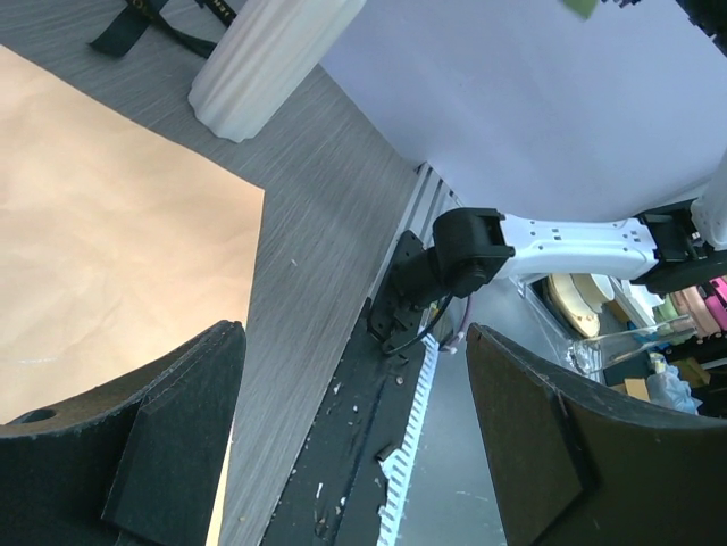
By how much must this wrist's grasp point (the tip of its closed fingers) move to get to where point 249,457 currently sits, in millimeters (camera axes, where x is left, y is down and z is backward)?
(87, 125, -199)

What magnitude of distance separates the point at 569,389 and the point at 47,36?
1.588ft

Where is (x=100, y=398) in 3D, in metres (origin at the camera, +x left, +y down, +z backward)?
(0.048, 0.023, -0.081)

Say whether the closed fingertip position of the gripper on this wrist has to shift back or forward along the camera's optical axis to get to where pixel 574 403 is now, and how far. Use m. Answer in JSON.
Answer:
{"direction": "back", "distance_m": 0.070}

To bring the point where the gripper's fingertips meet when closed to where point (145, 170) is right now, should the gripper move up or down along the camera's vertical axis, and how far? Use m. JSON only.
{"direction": "up", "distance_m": 0.111}

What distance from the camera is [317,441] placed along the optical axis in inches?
15.72

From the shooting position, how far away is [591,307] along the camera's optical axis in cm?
89.8

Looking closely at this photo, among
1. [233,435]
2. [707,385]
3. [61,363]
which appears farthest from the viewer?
[707,385]

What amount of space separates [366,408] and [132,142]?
333 millimetres

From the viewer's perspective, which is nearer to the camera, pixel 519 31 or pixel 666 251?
pixel 666 251

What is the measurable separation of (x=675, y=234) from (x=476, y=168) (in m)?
0.349

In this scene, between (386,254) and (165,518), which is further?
(386,254)

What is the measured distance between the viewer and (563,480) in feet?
0.257

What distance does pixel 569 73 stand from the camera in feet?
2.128

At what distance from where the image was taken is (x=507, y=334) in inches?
29.00

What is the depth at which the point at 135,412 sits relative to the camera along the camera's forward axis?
0.076 metres

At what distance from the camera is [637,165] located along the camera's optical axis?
0.721 m

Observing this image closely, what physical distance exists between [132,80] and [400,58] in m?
0.407

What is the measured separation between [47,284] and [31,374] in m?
0.062

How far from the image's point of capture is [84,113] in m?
0.369

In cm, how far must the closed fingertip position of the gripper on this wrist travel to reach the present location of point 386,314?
38.3

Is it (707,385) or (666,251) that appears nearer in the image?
(666,251)

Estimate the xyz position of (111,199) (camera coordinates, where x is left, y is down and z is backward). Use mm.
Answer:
(204, -61, -357)

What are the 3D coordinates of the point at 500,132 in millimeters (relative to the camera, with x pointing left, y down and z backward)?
(-224, -236, -734)

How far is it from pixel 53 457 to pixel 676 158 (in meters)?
0.862

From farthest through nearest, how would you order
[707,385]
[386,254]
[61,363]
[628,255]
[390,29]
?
[707,385] > [390,29] > [386,254] > [628,255] > [61,363]

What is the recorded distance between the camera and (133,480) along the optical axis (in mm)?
75
